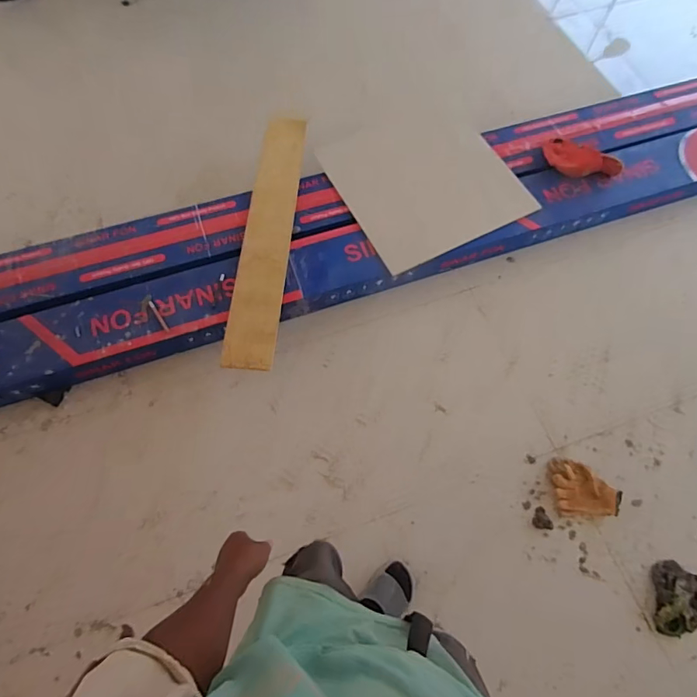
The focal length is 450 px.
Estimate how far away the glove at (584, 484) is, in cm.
136.9
